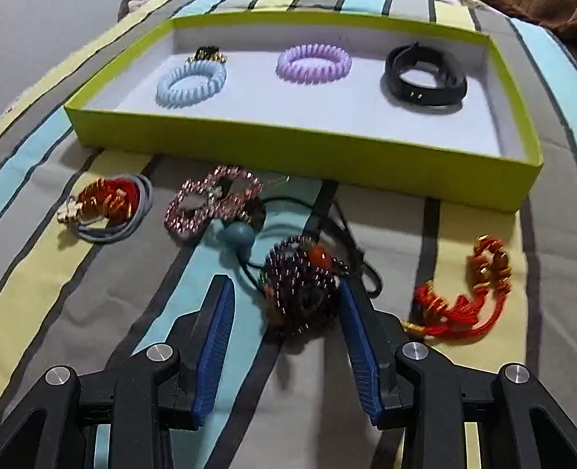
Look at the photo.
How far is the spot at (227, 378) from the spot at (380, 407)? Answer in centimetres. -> 6.7
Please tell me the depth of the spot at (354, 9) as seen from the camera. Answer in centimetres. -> 31.0
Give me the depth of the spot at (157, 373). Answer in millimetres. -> 72
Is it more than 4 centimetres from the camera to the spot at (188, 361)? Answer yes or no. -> Yes.
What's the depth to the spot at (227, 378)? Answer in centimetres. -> 11.9
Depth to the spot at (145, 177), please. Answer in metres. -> 0.178
